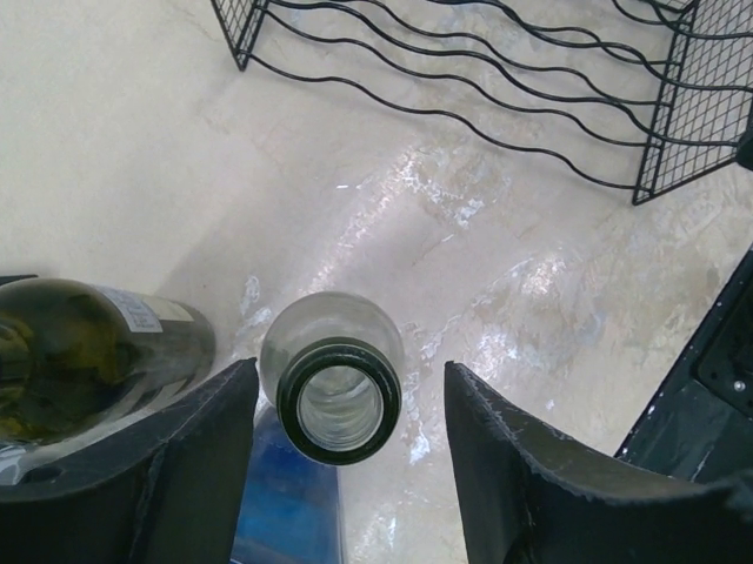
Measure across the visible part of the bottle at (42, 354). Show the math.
Real size: about 7.0 cm
Edge pixels: (42, 279), (42, 443)
Size in pixels = 443 - 279 = 164 px
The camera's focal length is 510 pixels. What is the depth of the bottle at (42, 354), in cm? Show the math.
Distance = focal length * real size / size in pixels = 510 * 7.0 / 164 = 21.8 cm
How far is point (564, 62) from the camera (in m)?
0.458
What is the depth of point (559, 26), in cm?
46.1
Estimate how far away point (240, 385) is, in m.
0.128
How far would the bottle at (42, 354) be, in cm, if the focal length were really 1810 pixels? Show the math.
Distance = focal length * real size / size in pixels = 1810 * 7.0 / 164 = 77.3 cm
